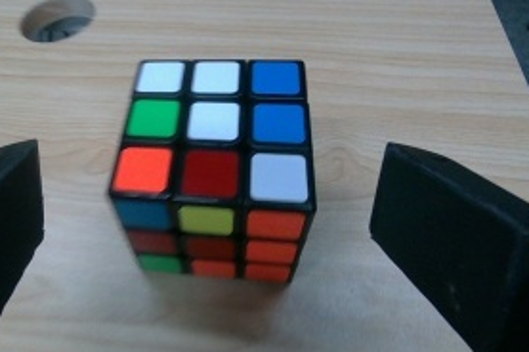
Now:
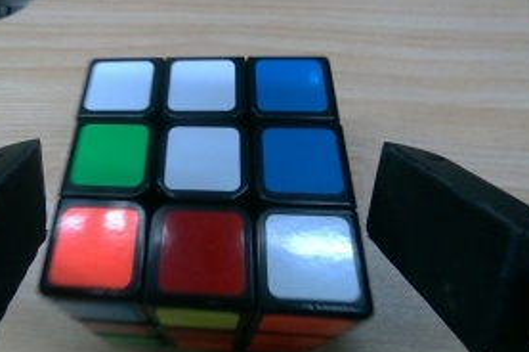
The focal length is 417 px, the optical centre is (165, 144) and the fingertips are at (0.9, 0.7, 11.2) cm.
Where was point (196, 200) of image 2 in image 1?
[208, 145]
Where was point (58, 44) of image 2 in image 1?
[107, 59]
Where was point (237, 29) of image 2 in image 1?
[251, 50]
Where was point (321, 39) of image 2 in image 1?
[319, 58]
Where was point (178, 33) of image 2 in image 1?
[203, 52]
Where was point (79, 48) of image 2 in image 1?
[124, 62]
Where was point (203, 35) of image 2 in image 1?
[223, 53]
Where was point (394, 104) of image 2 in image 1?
[374, 108]
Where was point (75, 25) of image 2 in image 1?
[121, 45]
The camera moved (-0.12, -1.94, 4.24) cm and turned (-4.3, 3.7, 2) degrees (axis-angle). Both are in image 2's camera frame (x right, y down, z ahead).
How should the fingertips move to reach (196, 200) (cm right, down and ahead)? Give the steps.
Match in image 1: (208, 145)
Lens distortion: small
Without the rotation = (208, 145) rotated by (4.3, -3.7, -2) degrees = (180, 113)
Disparity in y = 113 - 200 = -87 px
Pixels from centre = 113 - 144 = -31 px
Depth = (focal length × move down - pixels from centre × move ahead) / disparity = (417 × (-1.94) - (-31) × 4.24) / (-87) = (-808.98 - (-131.44)) / (-87) = -677.54 / (-87) = 7.8 cm
Right of the camera = (x - centre x) × depth / focal length = (196 - 165) × 7.8 / 417 = 0.6 cm
Down from the camera = (y - centre y) × depth / focal length = (200 - 144) × 7.8 / 417 = 1.0 cm
From the fingertips = (right, down, depth) - fingertips = (0.6, 1.0, 7.8) - (0.9, 0.7, 11.2) = (-0.3, 0.3, -3.4) cm
Would the fingertips close on that exact spot? maybe
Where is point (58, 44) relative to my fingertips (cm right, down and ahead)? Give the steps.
Match in image 1: (107, 59)
Lens distortion: small
Without the rotation = (107, 59) rotated by (4.3, -3.7, -2) degrees = (74, 27)
Disparity in y = 27 - 44 = -17 px
Pixels from centre = 27 - 144 = -117 px
Depth = (focal length × move down - pixels from centre × move ahead) / disparity = (417 × (-1.94) - (-117) × 4.24) / (-17) = (-808.98 - (-496.08)) / (-17) = -312.9 / (-17) = 18.4 cm
Right of the camera = (x - centre x) × depth / focal length = (58 - 165) × 18.4 / 417 = -4.7 cm
Down from the camera = (y - centre y) × depth / focal length = (44 - 144) × 18.4 / 417 = -4.4 cm
From the fingertips = (right, down, depth) - fingertips = (-4.7, -4.4, 18.4) - (0.9, 0.7, 11.2) = (-5.6, -5.1, 7.2) cm
Would the fingertips close on that exact spot? no
